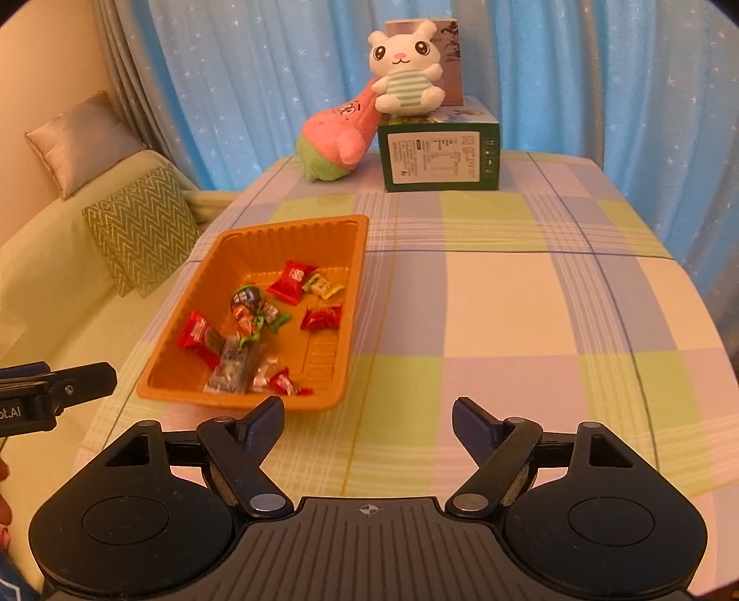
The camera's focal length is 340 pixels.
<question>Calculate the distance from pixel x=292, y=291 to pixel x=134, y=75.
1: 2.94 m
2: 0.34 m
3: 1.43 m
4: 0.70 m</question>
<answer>3</answer>
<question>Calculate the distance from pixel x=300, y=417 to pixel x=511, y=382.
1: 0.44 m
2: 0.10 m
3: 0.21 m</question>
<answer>3</answer>
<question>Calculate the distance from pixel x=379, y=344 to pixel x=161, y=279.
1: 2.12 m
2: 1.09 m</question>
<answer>2</answer>
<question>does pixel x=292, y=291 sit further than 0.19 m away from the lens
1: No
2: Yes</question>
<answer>2</answer>
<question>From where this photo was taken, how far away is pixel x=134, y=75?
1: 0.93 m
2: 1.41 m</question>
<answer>1</answer>
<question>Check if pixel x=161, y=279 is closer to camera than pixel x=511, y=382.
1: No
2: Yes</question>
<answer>1</answer>
